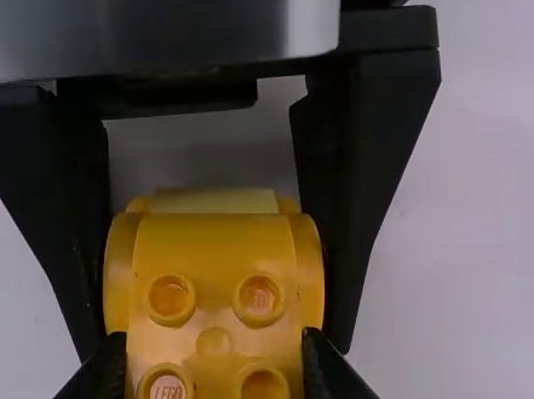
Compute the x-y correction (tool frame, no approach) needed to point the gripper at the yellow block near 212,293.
0.0 cm to the left, then 1.5 cm up
